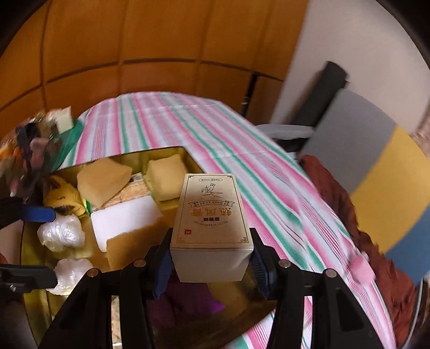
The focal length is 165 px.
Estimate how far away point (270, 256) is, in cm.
8.2
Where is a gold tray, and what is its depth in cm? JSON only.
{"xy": [160, 151], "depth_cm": 26.8}
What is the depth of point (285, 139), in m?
0.72
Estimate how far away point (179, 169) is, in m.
0.26
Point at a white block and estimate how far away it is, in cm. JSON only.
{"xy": [123, 217], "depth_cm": 19.1}
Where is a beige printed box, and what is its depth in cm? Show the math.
Position in the image: (212, 222)
Edges: (173, 228), (248, 228)
Size in pixels = 248 − 173 = 75 px
True size ≈ 5.1 cm
Distance from the camera = focal length × true size / size in pixels = 165 × 5.1 / 75 = 11.2 cm
